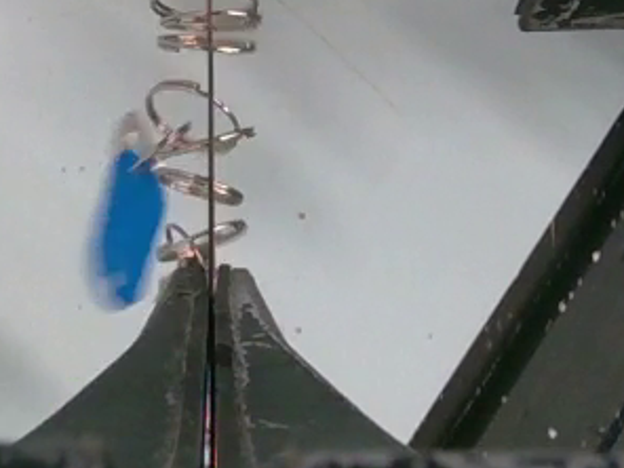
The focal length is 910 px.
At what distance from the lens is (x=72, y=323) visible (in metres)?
0.387

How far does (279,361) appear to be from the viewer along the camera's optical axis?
0.331 ft

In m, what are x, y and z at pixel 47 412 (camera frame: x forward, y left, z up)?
(0.381, 0.113, -0.075)

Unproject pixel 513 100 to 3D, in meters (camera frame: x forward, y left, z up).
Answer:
(0.470, -0.101, 0.069)

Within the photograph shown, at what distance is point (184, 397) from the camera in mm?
90

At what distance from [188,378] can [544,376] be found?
1.282ft

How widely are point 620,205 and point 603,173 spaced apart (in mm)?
19

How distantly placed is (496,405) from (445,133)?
0.133 m

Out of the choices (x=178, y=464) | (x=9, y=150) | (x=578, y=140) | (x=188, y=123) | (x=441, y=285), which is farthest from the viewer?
(x=578, y=140)

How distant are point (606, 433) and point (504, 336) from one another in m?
0.069

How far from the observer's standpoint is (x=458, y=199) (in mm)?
455

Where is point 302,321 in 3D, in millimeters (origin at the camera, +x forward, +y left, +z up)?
(423, 6, -40)

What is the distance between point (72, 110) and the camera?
15.41 inches

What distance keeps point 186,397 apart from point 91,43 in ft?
1.096

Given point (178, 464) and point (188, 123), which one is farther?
point (188, 123)

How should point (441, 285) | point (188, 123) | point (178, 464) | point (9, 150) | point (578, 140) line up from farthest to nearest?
1. point (578, 140)
2. point (441, 285)
3. point (188, 123)
4. point (9, 150)
5. point (178, 464)

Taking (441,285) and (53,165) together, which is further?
(441,285)

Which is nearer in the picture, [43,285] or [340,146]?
[43,285]

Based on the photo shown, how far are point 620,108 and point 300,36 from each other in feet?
0.593

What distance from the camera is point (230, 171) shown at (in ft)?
1.363

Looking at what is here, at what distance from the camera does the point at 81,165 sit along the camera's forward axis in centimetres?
39.2

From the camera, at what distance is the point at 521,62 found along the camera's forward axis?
0.473 m

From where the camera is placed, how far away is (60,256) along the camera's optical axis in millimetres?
386
